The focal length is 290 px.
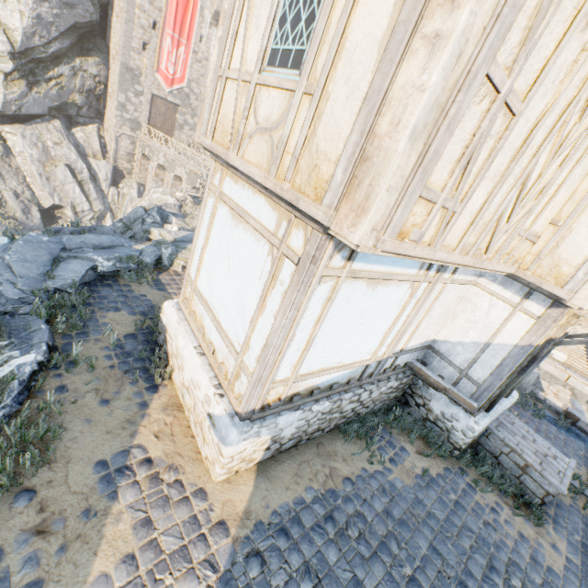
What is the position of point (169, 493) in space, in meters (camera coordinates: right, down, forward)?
(-1.68, 2.69, 3.96)

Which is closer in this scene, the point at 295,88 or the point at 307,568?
the point at 295,88

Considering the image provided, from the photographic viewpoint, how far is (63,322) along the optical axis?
18.4 ft

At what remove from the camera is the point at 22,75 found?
70.6 ft

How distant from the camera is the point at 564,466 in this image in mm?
6523

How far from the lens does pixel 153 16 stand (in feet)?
83.1

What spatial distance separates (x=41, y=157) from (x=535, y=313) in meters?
32.9

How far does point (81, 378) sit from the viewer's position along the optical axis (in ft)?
16.2

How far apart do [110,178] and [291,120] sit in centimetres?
3220

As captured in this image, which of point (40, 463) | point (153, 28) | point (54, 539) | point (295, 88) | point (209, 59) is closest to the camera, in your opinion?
point (295, 88)

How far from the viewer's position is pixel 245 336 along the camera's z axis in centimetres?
405

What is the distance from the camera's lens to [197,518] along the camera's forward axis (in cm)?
384

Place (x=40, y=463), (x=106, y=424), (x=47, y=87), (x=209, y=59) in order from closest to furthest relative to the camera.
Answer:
(x=40, y=463) < (x=106, y=424) < (x=47, y=87) < (x=209, y=59)

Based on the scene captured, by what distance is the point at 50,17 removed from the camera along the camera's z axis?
69.6 ft

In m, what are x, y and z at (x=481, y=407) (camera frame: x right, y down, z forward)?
(4.02, 2.43, 6.29)

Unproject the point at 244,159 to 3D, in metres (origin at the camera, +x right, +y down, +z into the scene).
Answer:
(-0.63, -1.73, 3.79)

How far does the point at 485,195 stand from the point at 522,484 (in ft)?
21.7

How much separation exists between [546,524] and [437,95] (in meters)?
8.20

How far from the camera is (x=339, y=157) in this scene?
8.49ft

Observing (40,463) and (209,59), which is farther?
(209,59)

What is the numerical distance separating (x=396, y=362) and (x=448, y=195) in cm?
451

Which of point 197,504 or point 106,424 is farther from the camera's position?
point 106,424

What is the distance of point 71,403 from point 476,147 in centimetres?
611
